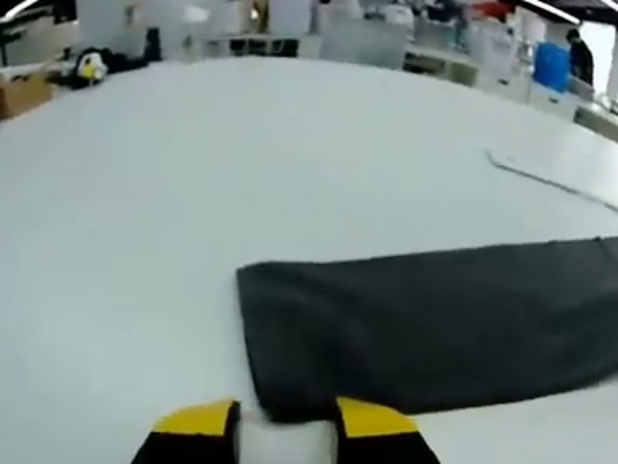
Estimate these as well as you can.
Euclidean the surface at (x=102, y=123)–the surface at (x=212, y=127) (meters) = 0.20
Euclidean the surface at (x=24, y=129)–the surface at (x=315, y=46) (meters) = 1.56
Euclidean the surface at (x=340, y=331)–the surface at (x=0, y=301) (meters) = 0.21
the surface at (x=340, y=331) depth from viewpoint (meters) = 0.14
the surface at (x=0, y=301) camera distance (meters) = 0.14
